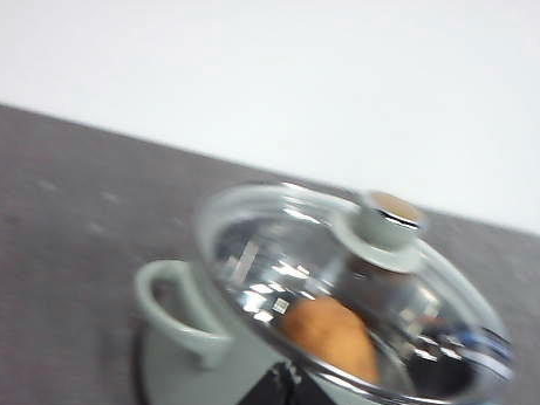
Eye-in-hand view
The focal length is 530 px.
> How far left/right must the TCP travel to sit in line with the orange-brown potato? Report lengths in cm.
Right 2.7 cm
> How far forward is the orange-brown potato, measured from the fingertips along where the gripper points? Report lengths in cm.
About 21.2 cm
